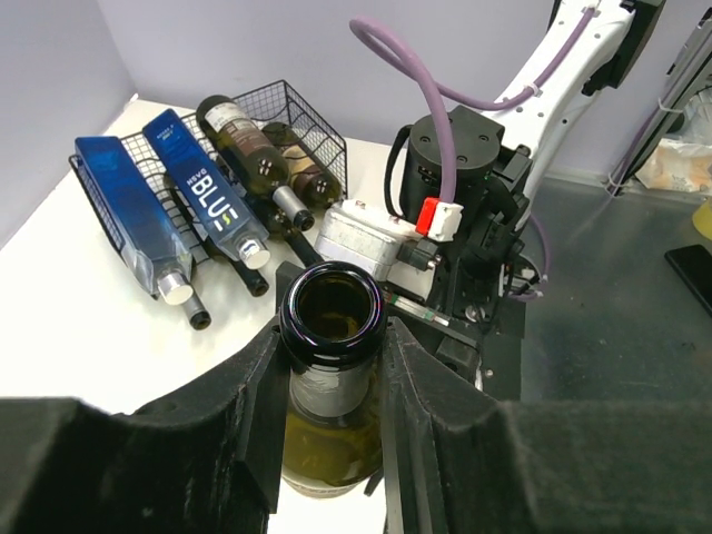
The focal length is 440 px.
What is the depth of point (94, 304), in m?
0.67
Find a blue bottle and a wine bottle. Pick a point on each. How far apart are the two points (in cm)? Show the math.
Blue bottle: at (147, 239), depth ≈ 53.6 cm
Wine bottle: at (317, 188), depth ≈ 73.5 cm
Gap in the image plane ≈ 21.7 cm
Depth gap = 73.5 − 53.6 = 19.9 cm
Straight-line distance = √(gap in the image plane² + depth gap²) = √(21.7² + 19.9²) = 29.4 cm
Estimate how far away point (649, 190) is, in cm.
85.1
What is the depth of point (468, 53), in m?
0.75
